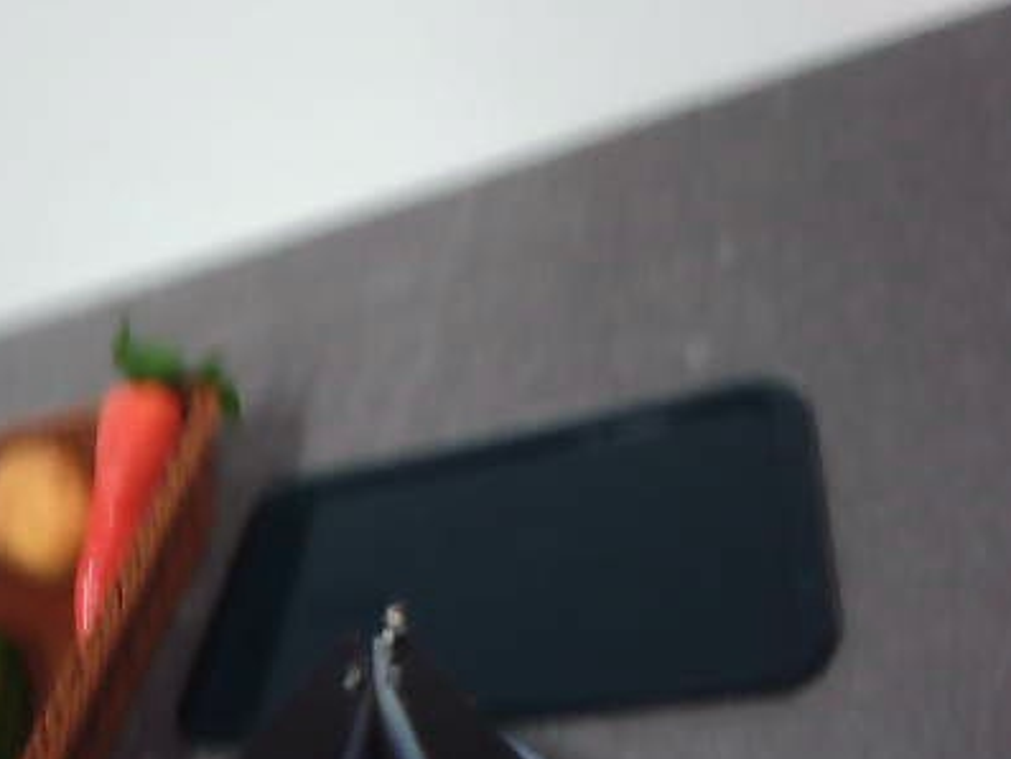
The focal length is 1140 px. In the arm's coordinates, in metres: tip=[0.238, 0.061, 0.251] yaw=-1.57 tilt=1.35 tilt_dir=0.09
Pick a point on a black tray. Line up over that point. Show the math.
Black tray: at (558, 561)
Spot straight below the gripper: below the image
Error right in the image ≈ -0.006 m
Error up in the image ≈ 0.269 m
Image right, in the arm's axes = (cos(yaw), sin(yaw)) = (cos(-1.57), sin(-1.57)) = (0.001, -1.000)
Image up, in the arm's axes = (-sin(yaw), cos(yaw)) = (1.000, 0.001)
Move = error right · image right + error up · image up = -0.006 · (0.001, -1.000) + 0.269 · (1.000, 0.001) = (0.269, 0.006) m
Target = tip + move = (0.238, 0.061) + (0.269, 0.006) = (0.507, 0.067) m
Length of the move = √(0.269² + 0.006²) = 0.269 m
Already lined up (within 0.02 m)? 0.269 ≥ 0.02, so no
